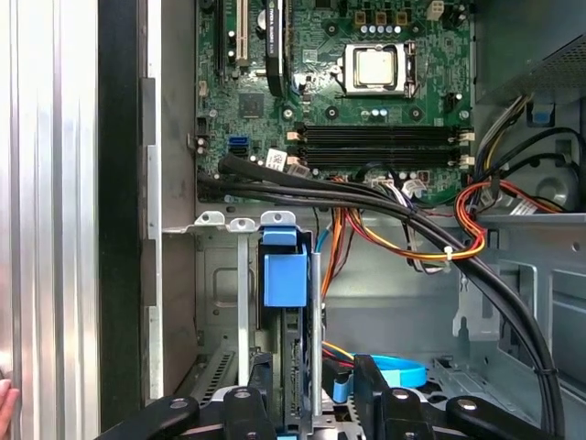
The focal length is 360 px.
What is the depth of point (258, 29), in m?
0.314
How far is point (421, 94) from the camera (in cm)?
32.1
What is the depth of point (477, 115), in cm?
33.2
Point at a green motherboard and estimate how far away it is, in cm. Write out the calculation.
Pixel: (234, 101)
Endpoints: (195, 87), (470, 83)
Apparent size = √((470 − 195)² + (87 − 83)²) = 275 px
Physical size ≈ 24.5 cm
Depth = focal length × physical size ÷ apparent size = 360 × 24.5 ÷ 275 = 32.1 cm
